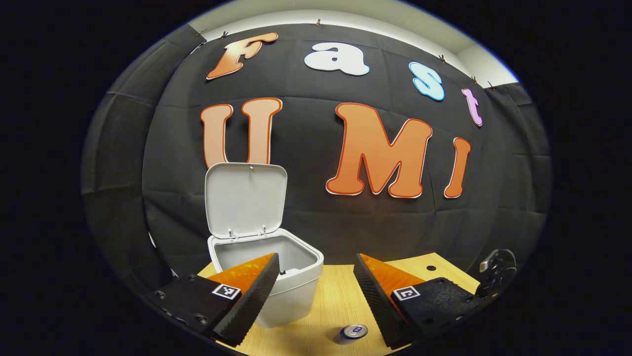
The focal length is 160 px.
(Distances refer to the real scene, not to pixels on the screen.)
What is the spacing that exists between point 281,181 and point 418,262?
0.819m

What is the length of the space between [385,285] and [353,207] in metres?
0.436

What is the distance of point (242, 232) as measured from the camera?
0.351 m

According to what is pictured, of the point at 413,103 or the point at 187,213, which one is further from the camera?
the point at 187,213

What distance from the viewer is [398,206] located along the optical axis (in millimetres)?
512

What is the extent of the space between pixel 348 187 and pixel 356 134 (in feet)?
0.595

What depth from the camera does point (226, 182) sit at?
29.8cm

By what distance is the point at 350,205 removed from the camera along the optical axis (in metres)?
0.500

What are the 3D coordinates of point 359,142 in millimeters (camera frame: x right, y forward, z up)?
(126, 434, 125)

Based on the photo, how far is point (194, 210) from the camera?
0.472 metres

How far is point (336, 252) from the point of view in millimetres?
570

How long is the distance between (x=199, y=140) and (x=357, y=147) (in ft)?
1.769

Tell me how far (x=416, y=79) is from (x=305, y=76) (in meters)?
0.426

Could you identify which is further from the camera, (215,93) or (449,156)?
(449,156)

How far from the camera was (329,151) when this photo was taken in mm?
447

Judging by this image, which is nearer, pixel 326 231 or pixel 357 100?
pixel 357 100

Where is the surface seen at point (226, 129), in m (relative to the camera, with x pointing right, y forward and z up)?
(-0.289, 0.430, 0.187)

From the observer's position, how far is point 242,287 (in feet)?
0.235

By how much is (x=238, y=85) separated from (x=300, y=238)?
66.1cm

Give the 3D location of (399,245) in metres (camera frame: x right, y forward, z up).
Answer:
(0.374, 0.581, -0.328)

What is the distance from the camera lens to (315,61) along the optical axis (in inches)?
15.69
